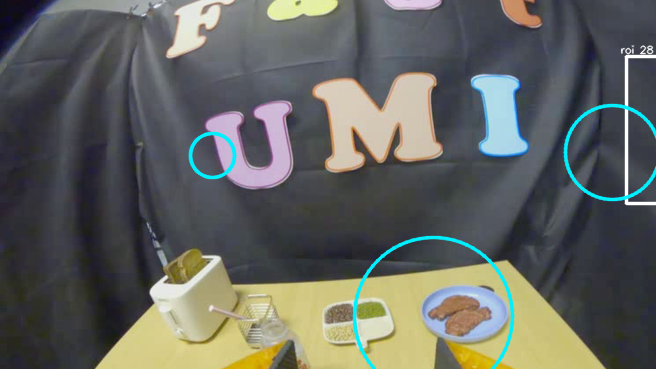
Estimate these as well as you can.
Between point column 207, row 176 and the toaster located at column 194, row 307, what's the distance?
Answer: 53.4 cm.
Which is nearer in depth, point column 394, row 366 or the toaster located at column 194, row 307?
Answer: Point column 394, row 366.
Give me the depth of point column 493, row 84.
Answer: 71.4 cm.
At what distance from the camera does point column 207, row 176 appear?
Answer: 94.6 cm.
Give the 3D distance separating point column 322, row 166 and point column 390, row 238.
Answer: 33.1 cm.
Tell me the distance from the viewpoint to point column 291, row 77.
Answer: 81.9 cm.
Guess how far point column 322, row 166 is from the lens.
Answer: 86.3 cm.
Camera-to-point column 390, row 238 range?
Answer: 87.2 cm.
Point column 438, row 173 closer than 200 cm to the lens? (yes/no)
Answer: Yes.
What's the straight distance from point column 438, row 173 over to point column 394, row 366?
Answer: 60.9 cm.
